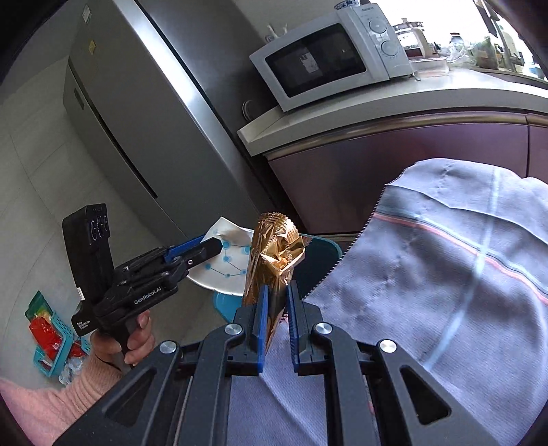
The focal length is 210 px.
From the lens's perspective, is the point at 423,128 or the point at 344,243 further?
the point at 344,243

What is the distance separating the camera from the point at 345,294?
0.180 metres

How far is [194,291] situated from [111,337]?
4.621 feet

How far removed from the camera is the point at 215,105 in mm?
484

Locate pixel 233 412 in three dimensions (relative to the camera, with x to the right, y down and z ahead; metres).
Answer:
(-0.038, 0.156, 0.136)

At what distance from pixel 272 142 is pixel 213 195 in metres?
0.251

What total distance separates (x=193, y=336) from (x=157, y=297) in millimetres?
1433

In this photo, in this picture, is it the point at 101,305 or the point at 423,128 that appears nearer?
the point at 101,305

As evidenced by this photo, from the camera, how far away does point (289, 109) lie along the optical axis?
1.998 feet

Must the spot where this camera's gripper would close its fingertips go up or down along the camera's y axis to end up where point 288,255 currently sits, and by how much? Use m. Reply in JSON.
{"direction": "up", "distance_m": 0.024}

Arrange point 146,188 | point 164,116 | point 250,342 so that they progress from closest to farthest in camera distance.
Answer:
point 250,342, point 164,116, point 146,188

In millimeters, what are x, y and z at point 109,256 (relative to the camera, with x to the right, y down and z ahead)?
(-177, 20, 171)

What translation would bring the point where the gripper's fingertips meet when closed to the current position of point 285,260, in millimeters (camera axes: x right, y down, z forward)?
(5, -21, 10)

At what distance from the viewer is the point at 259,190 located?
61.5 cm

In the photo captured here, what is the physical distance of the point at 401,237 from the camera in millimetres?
181

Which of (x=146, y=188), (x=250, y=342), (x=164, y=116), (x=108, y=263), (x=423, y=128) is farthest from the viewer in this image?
(x=146, y=188)

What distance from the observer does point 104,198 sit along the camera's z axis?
968 millimetres

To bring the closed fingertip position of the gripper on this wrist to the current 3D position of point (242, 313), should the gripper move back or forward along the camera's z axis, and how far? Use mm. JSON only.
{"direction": "back", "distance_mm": 32}

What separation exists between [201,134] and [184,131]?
0.063m

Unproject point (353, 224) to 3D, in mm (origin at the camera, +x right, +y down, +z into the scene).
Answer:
(235, -38, 608)

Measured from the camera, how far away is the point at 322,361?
6.8cm

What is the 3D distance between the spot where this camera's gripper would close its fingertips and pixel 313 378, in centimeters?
7.9

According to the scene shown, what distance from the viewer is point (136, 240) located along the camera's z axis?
115.1 cm

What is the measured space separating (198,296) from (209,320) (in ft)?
0.718

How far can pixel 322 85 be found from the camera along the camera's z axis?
499mm

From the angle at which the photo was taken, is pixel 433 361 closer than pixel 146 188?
Yes

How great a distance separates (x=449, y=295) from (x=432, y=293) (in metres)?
0.015
